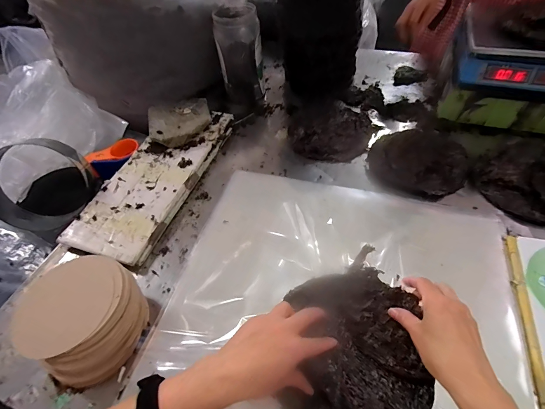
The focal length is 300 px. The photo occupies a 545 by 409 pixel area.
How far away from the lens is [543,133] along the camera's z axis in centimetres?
68.9

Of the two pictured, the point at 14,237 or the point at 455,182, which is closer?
the point at 455,182

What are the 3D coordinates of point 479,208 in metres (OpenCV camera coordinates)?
(0.401, 0.007, 0.577)

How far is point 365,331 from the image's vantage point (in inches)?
14.81

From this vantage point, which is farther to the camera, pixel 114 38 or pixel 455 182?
pixel 114 38

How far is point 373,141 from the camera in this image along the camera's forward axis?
27.95 inches

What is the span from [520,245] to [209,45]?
856 mm

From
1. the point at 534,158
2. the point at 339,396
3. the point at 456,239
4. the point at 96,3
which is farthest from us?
the point at 96,3

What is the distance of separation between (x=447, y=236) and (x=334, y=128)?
0.35 m

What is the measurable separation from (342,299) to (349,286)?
0.77 inches

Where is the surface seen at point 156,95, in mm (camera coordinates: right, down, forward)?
(-355, -333, 908)

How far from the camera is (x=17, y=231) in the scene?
74.1 cm

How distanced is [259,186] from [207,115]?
0.26 metres

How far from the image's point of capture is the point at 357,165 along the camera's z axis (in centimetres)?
67.4

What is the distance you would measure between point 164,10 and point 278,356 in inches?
31.93

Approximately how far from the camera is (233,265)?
21.22 inches

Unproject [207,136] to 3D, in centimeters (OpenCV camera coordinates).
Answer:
(-16.4, -17.2, 74.9)

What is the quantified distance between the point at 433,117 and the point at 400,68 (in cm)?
25.9

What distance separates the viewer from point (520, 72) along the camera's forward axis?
0.59m

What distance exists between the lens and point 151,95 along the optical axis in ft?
2.97

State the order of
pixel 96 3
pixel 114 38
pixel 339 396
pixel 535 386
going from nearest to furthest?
pixel 339 396, pixel 535 386, pixel 96 3, pixel 114 38

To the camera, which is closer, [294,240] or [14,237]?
[294,240]

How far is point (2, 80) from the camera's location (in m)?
0.88
